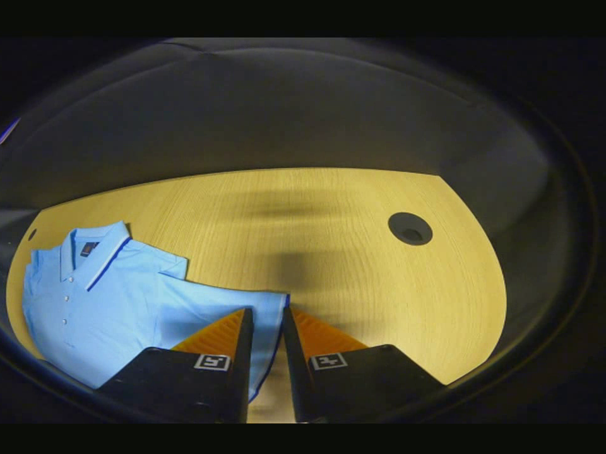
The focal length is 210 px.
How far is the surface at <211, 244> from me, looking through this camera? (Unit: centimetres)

approx. 20 cm

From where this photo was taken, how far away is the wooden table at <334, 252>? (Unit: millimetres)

approx. 203 mm

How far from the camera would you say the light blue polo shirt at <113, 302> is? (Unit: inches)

approx. 5 in

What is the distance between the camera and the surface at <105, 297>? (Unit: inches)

approx. 5 in

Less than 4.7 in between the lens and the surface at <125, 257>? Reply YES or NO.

NO

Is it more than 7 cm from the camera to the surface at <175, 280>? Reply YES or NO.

YES

